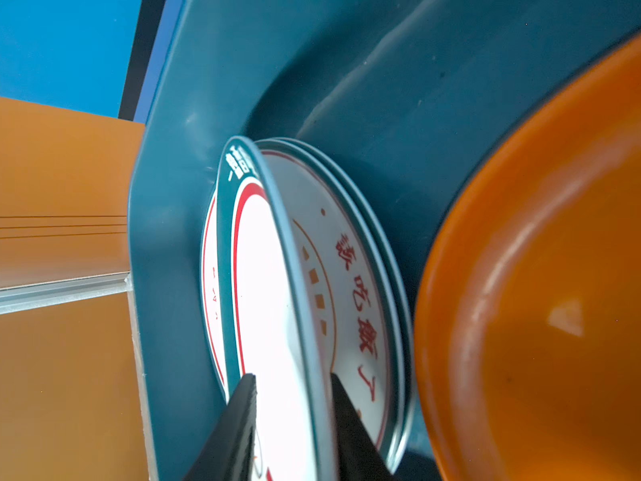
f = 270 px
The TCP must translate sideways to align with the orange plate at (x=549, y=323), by 7.0 centimetres to the right.
